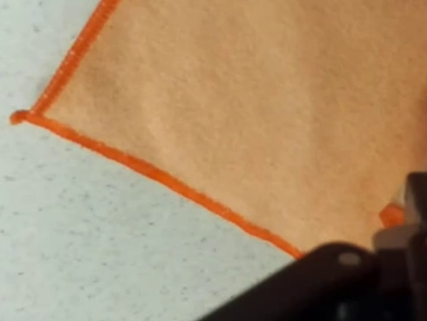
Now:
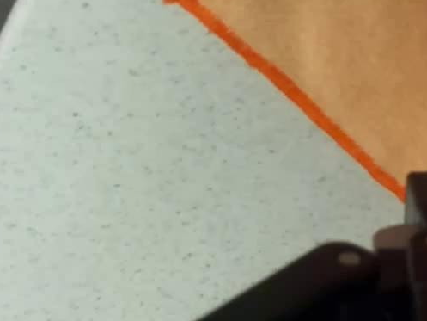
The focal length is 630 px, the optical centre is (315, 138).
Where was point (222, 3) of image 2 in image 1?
[67, 113]
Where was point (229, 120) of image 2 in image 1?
[106, 203]
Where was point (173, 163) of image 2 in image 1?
[66, 247]
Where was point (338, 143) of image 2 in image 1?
[208, 208]
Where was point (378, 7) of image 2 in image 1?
[209, 92]
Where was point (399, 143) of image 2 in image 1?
[262, 200]
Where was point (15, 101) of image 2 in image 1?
out of view
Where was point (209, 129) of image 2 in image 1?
[90, 214]
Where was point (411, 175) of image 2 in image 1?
on the gripper
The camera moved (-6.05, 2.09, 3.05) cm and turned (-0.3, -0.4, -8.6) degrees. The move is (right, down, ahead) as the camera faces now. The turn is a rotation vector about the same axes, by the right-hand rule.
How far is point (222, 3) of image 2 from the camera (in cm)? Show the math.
Match in image 1: (67, 113)
Lens distortion: small
With the camera's turn undone = (67, 113) rotated by (0.3, 0.4, 8.6) degrees = (79, 73)
Parallax in x = 79 - 222 = -143 px
Pixels from centre = 79 - 315 = -236 px
Depth = (focal length * move right - pixels from centre * move ahead) / parallax = (630 * (-6.05) - (-236) * 3.05) / (-143) = (-3811.5 - (-719.8)) / (-143) = -3091.7 / (-143) = 21.6 cm
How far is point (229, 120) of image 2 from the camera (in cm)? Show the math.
Match in image 1: (106, 203)
Lens distortion: small
With the camera's turn undone = (106, 203) rotated by (0.3, 0.4, 8.6) degrees = (104, 168)
Parallax in x = 104 - 229 = -125 px
Pixels from centre = 104 - 315 = -211 px
Depth = (focal length * move right - pixels from centre * move ahead) / parallax = (630 * (-6.05) - (-211) * 3.05) / (-125) = (-3811.5 - (-643.55)) / (-125) = -3167.95 / (-125) = 25.3 cm
